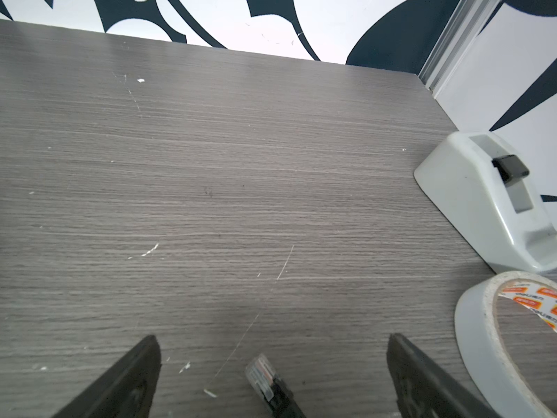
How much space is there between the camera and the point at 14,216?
0.519ft

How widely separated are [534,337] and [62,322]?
0.295m

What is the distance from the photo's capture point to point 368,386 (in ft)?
0.429

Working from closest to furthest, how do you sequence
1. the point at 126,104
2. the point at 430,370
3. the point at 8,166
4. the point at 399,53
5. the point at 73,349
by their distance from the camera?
the point at 430,370 < the point at 73,349 < the point at 8,166 < the point at 126,104 < the point at 399,53

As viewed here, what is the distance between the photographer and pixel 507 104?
1.050ft

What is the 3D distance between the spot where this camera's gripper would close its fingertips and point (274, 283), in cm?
6.3

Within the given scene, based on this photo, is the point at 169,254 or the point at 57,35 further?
the point at 57,35

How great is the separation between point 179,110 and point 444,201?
0.274 meters

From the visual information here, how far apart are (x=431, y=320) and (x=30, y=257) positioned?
262mm

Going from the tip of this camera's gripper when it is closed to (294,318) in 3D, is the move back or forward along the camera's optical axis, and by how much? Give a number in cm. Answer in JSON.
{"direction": "forward", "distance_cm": 5.3}

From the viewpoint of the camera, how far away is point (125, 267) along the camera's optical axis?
14.9 cm

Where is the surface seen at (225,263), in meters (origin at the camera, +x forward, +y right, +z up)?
(0.160, -0.036, -0.035)

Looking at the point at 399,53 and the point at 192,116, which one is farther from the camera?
the point at 399,53

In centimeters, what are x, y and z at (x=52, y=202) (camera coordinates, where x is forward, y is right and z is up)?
(16.8, -16.5, 0.4)

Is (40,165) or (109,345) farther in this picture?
(40,165)

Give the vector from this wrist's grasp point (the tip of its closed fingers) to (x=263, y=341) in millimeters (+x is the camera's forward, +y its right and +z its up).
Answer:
(43, -7, -22)

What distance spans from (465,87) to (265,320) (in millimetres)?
462

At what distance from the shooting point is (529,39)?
0.300 metres

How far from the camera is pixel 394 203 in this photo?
0.707ft

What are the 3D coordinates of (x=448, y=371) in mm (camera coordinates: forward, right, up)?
(70, 50, -45)

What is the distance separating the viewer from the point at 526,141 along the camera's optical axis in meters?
0.296

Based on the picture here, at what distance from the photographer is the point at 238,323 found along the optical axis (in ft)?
0.461

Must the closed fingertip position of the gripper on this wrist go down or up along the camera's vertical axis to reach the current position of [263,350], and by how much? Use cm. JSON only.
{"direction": "down", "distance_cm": 2.6}

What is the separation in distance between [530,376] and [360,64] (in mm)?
435

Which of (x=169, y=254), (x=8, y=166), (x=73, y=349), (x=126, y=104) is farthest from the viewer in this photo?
(x=126, y=104)

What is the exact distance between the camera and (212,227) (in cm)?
17.5

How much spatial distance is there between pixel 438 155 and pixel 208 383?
242 mm
